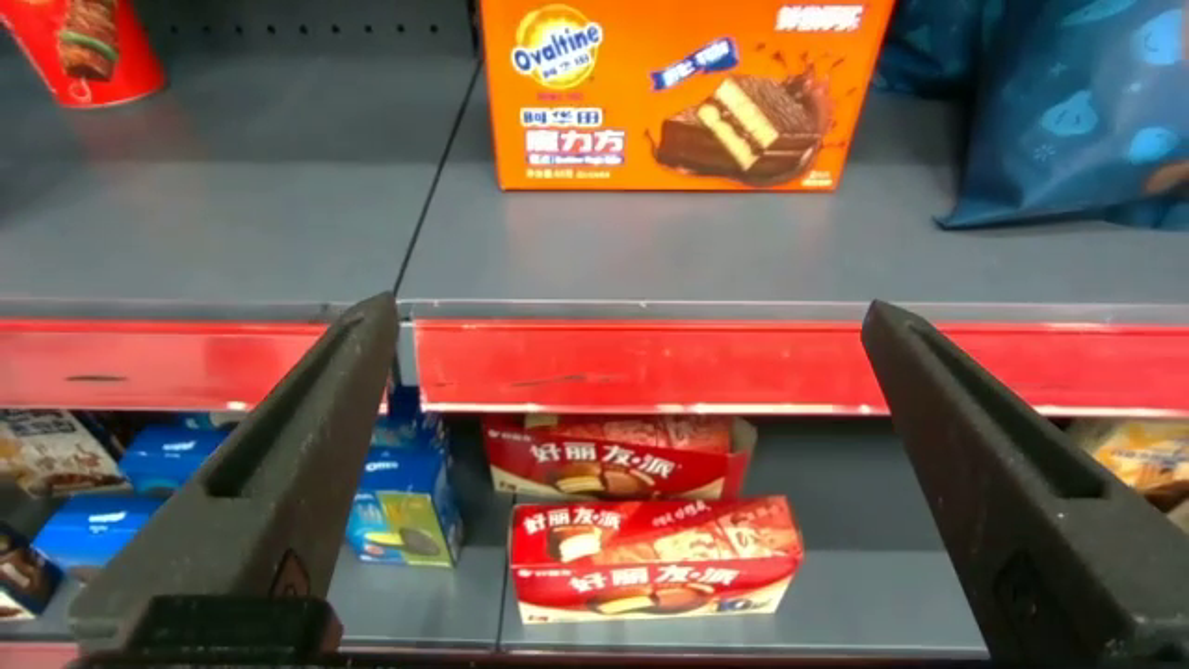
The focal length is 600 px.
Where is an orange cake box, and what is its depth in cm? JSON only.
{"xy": [662, 93], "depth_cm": 28.0}
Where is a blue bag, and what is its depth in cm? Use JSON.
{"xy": [1080, 132], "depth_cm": 25.7}
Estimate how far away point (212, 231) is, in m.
0.293
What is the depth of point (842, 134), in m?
0.291
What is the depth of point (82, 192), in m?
0.323
